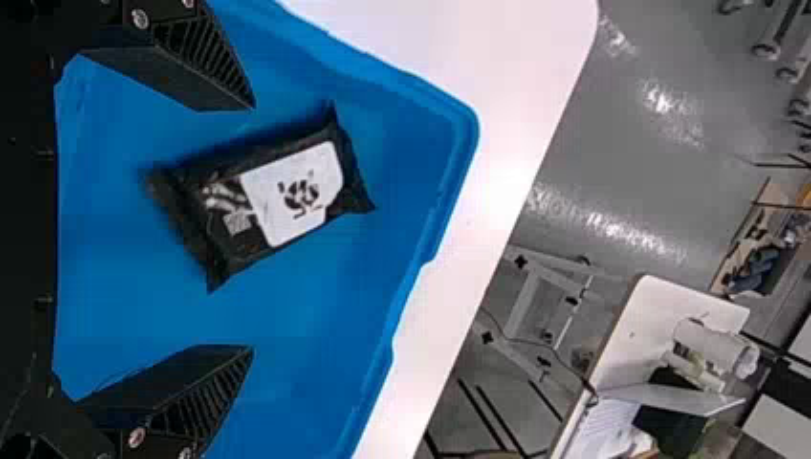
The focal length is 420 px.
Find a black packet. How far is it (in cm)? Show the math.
Position in the image: (245, 197)
Edges: (180, 231), (351, 145)
Size in pixels = √((351 - 180)² + (231 - 145)²) = 191 px
Real size ≈ 12.9 cm
Distance from the camera = focal length × real size / size in pixels = 420 × 12.9 / 191 = 28.4 cm
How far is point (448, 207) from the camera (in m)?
0.314
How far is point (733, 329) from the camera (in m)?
1.621
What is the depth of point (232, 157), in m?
0.266
